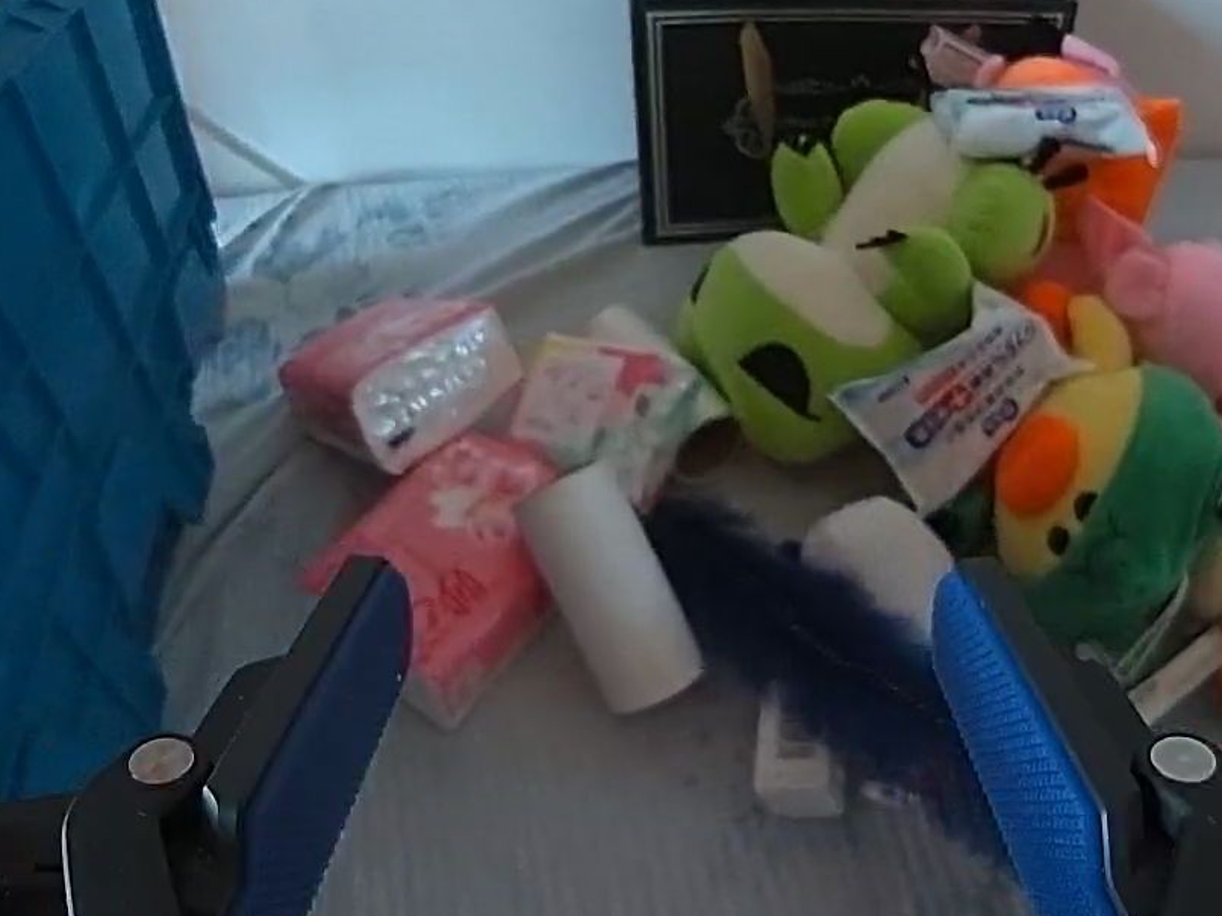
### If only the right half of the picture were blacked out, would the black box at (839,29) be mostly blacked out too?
yes

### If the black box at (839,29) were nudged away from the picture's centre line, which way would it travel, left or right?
right

